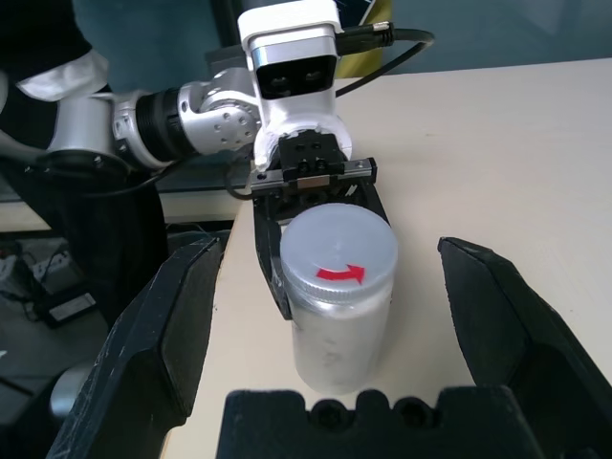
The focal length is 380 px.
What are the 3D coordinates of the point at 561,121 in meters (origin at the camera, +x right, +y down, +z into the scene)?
(0.335, -0.137, 0.478)

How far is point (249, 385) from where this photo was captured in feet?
0.89

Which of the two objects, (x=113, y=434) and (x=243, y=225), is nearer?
(x=113, y=434)

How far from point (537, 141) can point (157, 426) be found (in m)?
0.51

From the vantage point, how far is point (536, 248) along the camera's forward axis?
0.33 m

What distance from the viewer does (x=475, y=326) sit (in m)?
0.10

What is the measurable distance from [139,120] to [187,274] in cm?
24.1

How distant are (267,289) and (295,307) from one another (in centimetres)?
17.5

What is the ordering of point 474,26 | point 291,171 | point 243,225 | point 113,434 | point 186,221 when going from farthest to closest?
point 186,221 > point 474,26 > point 243,225 > point 291,171 > point 113,434

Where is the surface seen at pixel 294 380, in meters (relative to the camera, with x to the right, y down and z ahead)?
(-0.005, 0.108, 0.268)

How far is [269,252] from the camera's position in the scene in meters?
0.20

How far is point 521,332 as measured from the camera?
0.08 meters

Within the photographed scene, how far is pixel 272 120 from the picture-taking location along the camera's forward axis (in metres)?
0.24

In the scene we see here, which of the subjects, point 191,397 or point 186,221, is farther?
point 186,221

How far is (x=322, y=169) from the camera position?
0.21 m

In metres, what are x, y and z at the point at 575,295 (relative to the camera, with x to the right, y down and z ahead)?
(0.213, 0.052, 0.290)

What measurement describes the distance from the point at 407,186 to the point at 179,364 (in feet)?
1.22

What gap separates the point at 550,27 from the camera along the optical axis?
94.1 centimetres

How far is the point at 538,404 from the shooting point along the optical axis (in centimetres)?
7.5

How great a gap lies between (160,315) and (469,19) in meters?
1.10

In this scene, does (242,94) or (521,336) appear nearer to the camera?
(521,336)

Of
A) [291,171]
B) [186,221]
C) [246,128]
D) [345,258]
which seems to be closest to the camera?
[345,258]

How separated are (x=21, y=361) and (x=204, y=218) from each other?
0.77 metres
